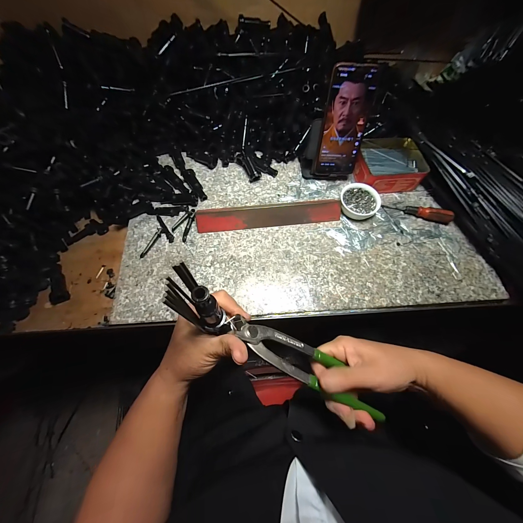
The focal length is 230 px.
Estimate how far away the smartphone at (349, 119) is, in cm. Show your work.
Edges: (356, 62), (332, 177)
True size across the line of sight: about 20.4 cm
Apparent size = sqrt((356 - 332)^2 + (177 - 62)^2) = 117 px
Distance = focal length * true size / apparent size = 230 * 20.4 / 117 = 40.1 cm
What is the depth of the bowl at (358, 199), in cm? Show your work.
Edges: (340, 201), (381, 201)
True size across the line of sight: about 7.6 cm
Apparent size = 381 - 340 = 41 px
Distance = focal length * true size / apparent size = 230 * 7.6 / 41 = 42.6 cm
